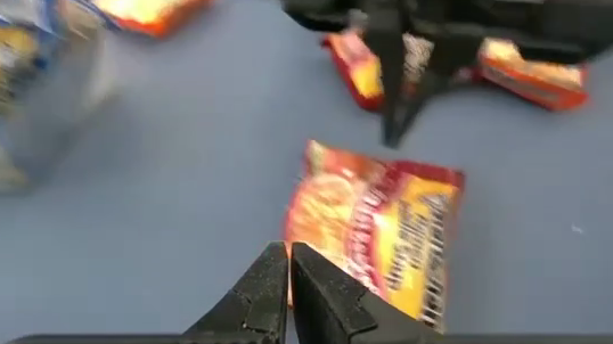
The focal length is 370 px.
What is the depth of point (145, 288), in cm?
24.7
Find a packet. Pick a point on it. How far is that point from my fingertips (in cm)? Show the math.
Where the fingertips would meet: pixel (289, 258), depth ≈ 11.0 cm
Packet: pixel (372, 213), depth ≈ 23.0 cm
Forward = object depth - fingertip depth = 23.0 - 11.0 = 12.0 cm
Right of the fingertips ≈ 6.3 cm
Down from the fingertips ≈ -0.7 cm
Total distance = sqrt(forward^2 + right^2 + down^2) = sqrt(12.0^2 + 6.3^2 + (-0.7)^2) = 13.6 cm
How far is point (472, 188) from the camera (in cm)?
30.1
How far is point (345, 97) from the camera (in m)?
0.378
